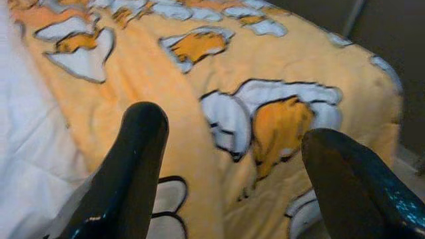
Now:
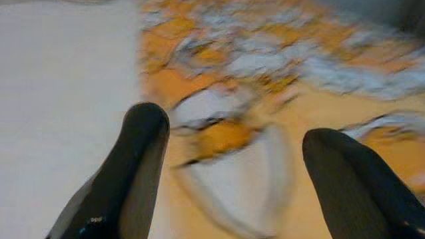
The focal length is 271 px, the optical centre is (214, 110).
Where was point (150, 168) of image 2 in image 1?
on the gripper
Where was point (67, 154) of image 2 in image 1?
out of view
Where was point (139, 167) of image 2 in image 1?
on the gripper
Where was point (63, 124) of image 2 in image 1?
out of view
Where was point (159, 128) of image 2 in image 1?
on the gripper
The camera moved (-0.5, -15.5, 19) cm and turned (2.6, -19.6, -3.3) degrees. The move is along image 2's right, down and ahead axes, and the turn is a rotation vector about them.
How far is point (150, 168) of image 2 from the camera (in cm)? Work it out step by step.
Same point in image 1: it moves with the camera, so can't triangulate
Depth by eye ≈ 8.2 cm
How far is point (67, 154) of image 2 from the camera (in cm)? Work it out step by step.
Same point in image 1: out of view, so can't triangulate
Depth by eye ≈ 35.5 cm
